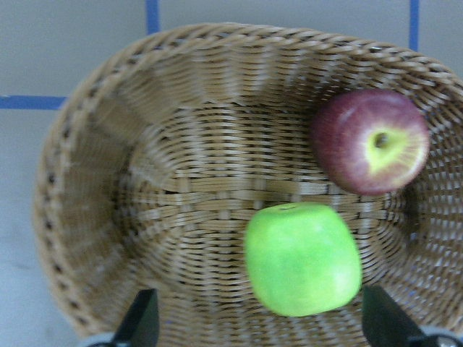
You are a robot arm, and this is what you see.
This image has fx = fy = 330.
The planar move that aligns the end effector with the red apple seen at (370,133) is 8.1 centimetres right and 7.9 centimetres up.
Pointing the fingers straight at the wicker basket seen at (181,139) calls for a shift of 5.3 centimetres left and 7.6 centimetres up.
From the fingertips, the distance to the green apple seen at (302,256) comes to 6.4 centimetres.
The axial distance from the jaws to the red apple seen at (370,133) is 7.3 centimetres.
